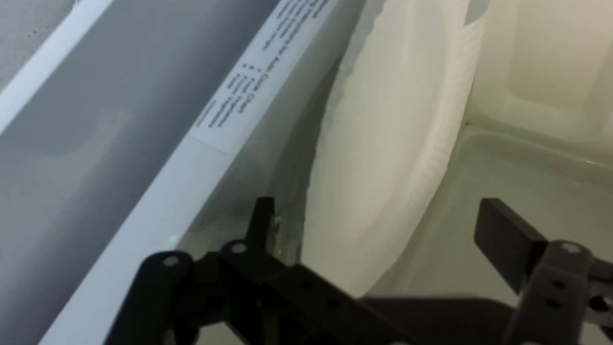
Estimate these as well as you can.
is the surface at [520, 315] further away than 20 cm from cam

no

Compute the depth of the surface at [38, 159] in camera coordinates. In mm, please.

Looks like 127 mm.

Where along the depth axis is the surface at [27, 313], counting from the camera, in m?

I'd estimate 0.141 m.

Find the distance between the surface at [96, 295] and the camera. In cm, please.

Close to 13.4 cm.

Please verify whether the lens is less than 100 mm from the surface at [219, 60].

no

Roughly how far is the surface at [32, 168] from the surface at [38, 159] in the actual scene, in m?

It comes to 0.003 m.

